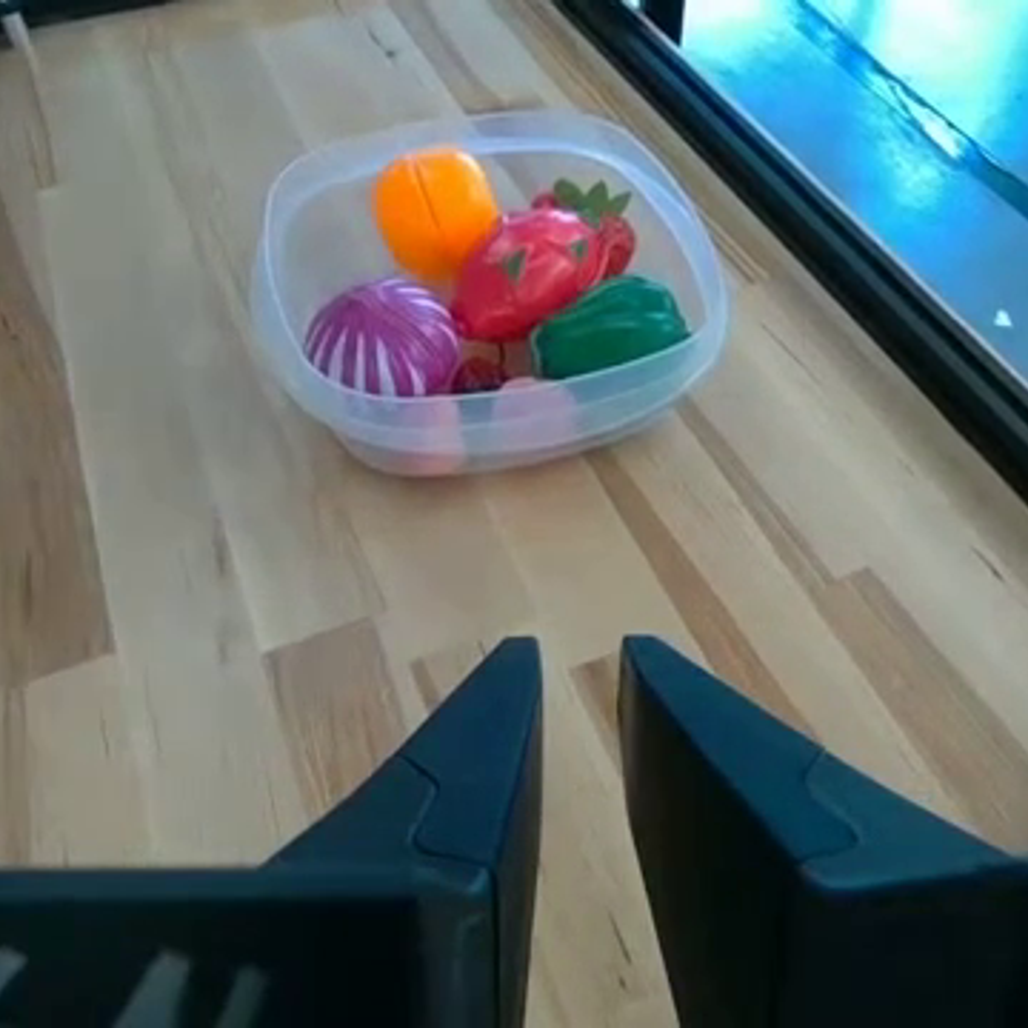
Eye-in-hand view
* **the red tomato at pixel (x=532, y=266) width across:** 36 mm
* **the red tomato at pixel (x=532, y=266) distance from the striped purple onion at pixel (x=381, y=329):** 62 mm
* **camera depth of the striped purple onion at pixel (x=381, y=329):** 342 mm
